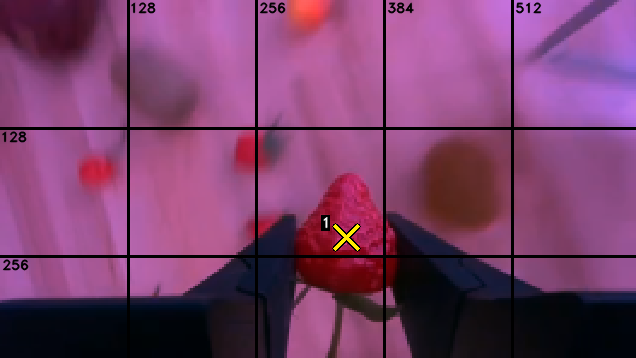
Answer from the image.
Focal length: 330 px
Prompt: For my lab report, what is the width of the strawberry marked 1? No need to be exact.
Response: About 0.03 meters.

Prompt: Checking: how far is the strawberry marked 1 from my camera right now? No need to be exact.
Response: About 0.09 meters.

